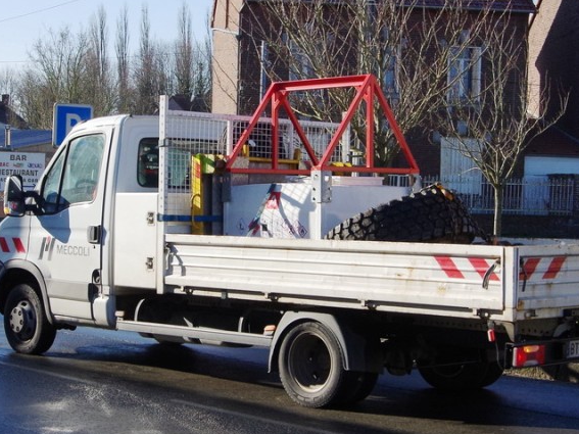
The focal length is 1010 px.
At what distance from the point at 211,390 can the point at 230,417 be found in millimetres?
1200

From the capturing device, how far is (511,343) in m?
6.85

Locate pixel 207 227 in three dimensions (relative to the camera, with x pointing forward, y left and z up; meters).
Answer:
(9.26, 0.74, -0.09)

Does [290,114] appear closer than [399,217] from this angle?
No

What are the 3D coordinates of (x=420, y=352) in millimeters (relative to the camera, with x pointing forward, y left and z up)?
(7602, -986, -1025)

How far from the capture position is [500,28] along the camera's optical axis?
27927mm

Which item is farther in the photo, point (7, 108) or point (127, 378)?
point (7, 108)

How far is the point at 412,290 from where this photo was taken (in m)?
6.94

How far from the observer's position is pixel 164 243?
8833 millimetres

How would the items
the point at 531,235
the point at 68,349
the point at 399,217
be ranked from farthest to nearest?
the point at 531,235
the point at 68,349
the point at 399,217

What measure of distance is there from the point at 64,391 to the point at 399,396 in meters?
2.87

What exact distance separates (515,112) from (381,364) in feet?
76.0

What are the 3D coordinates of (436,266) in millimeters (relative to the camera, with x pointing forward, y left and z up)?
(6805, -993, -331)

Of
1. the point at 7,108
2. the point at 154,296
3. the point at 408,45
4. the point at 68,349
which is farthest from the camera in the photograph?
the point at 7,108

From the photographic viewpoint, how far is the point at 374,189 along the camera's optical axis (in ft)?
29.2

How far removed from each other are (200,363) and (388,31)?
7935 mm

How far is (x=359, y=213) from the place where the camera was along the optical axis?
8.11 metres

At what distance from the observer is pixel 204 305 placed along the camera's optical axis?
8967mm

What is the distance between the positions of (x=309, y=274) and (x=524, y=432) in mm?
1953

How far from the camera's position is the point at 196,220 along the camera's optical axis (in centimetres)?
914

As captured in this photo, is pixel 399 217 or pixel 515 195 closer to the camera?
pixel 399 217

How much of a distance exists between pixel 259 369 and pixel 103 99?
1770 inches

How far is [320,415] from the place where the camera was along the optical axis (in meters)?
7.74
